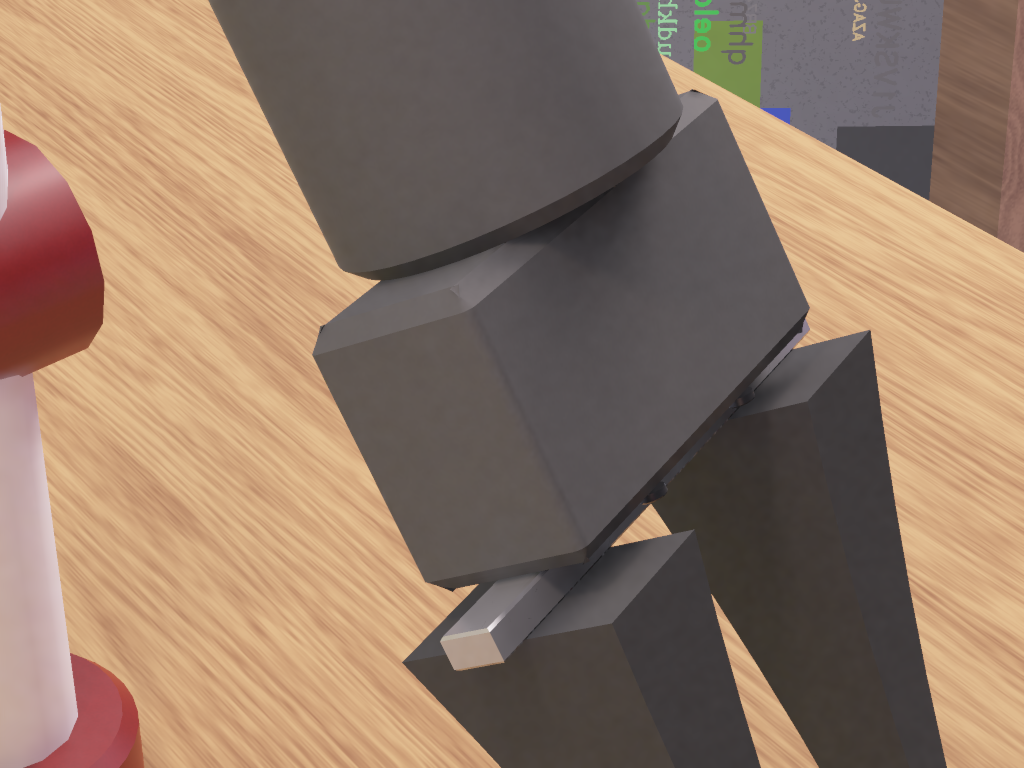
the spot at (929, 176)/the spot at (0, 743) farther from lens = spot at (929, 176)
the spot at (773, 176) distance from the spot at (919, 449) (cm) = 20.9
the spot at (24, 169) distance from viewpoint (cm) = 62.6
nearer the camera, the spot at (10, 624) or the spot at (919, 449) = spot at (10, 624)
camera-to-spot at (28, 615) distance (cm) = 66.6
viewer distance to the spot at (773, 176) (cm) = 105.3
